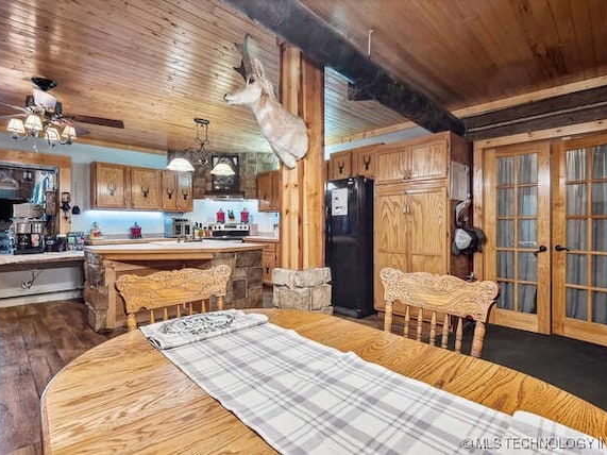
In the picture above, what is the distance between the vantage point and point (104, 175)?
531cm

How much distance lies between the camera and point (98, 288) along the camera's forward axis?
11.2 feet

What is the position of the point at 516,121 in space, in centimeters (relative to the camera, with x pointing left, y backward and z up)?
(-226, -337, 112)

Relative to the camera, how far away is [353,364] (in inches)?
36.2

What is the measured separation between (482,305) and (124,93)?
392cm

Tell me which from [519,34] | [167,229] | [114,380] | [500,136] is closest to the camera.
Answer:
[114,380]

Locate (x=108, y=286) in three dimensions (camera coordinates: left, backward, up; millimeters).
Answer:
(1989, -3363, -604)

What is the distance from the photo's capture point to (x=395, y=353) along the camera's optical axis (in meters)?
1.02

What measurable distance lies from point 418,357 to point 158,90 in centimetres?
365

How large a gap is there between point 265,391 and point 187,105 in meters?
3.88

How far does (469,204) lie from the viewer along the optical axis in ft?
11.7

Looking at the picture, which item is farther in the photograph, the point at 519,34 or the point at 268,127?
the point at 519,34

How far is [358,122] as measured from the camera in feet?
14.3

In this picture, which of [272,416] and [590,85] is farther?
[590,85]

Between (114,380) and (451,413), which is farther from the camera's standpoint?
(114,380)

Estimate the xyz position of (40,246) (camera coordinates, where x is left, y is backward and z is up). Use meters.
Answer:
(3.63, -4.56, -0.26)

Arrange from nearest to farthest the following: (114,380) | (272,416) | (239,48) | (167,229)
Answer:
1. (272,416)
2. (114,380)
3. (239,48)
4. (167,229)

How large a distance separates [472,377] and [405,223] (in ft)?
9.43

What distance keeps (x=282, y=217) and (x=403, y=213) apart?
6.31ft

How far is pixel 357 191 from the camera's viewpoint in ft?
12.7

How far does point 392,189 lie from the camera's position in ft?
12.3

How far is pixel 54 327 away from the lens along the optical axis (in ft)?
11.9

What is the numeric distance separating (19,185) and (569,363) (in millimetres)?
9819
